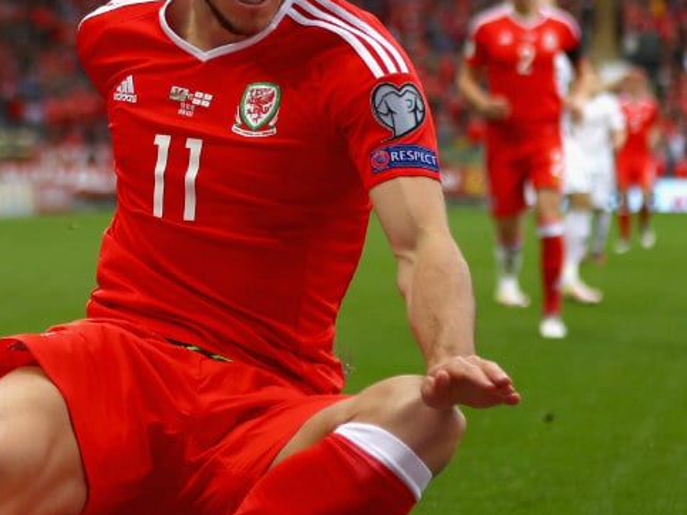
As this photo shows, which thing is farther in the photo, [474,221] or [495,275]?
[474,221]

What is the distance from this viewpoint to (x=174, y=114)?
3.84 metres

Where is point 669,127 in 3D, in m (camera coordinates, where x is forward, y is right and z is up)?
(40.39, 6.80, 2.72)

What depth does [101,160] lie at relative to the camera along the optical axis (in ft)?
127

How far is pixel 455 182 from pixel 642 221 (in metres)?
14.6

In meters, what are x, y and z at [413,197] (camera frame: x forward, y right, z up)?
(3.49, 0.13, 0.11)

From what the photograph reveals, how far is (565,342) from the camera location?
11.5 m

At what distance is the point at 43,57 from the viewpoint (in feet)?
144

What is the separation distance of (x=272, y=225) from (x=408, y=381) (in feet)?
2.10

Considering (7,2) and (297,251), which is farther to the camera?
(7,2)

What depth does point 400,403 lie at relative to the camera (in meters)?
3.24

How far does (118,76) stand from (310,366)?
2.42ft

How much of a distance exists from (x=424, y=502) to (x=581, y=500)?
512mm

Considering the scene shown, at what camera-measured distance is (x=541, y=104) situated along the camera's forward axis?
13121 mm

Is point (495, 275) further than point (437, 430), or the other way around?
point (495, 275)

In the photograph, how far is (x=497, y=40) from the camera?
43.6 ft

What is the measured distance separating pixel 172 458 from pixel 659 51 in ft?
131

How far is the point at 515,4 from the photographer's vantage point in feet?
42.9

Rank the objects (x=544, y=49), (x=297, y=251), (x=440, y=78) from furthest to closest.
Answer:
(x=440, y=78) > (x=544, y=49) > (x=297, y=251)

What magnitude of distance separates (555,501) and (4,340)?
3024 millimetres

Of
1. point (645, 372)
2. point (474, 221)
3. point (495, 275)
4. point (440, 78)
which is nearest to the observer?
point (645, 372)

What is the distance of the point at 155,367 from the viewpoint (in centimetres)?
358

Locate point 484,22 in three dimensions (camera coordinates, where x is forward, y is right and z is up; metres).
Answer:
(13.37, 0.98, 1.64)
